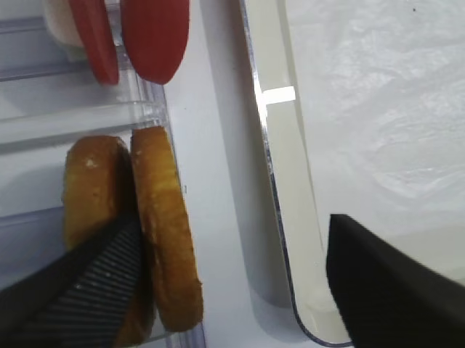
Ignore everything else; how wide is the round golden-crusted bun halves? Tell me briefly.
Approximately 1.6cm.
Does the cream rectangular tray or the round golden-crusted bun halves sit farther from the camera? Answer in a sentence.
The cream rectangular tray is the more distant one.
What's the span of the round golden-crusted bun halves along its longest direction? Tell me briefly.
Best guess, 8.2cm.
